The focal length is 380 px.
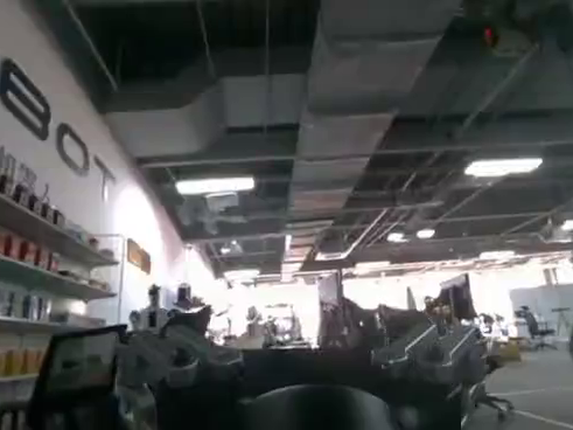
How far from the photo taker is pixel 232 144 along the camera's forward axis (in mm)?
786

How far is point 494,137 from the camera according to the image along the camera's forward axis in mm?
762

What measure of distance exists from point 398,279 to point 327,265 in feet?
0.649

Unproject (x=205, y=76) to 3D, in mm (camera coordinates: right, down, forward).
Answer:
(-134, -229, 631)

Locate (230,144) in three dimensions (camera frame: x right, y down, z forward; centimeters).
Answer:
(-11.6, -14.5, 78.7)

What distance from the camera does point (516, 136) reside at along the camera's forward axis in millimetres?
760

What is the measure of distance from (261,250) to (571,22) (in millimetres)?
806

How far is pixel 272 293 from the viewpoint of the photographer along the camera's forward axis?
3.384 ft

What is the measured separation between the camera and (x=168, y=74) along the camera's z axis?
0.639m

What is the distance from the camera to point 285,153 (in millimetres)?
772

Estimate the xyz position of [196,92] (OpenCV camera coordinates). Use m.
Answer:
(-0.148, -0.200, 0.624)

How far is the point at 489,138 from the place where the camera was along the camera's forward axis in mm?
762

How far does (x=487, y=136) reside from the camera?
30.07 inches

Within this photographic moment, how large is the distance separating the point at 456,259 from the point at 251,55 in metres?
0.781

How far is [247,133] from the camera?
0.791m
